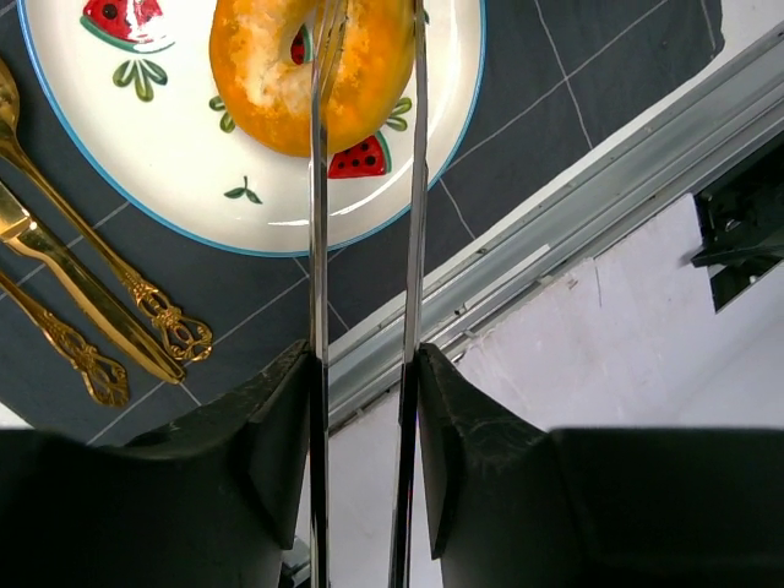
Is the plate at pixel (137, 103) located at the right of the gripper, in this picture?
No
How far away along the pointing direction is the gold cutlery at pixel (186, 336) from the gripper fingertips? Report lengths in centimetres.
7.3
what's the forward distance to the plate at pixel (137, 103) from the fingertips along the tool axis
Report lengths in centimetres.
12.6
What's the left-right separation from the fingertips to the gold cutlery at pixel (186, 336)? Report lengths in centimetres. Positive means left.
+10.6
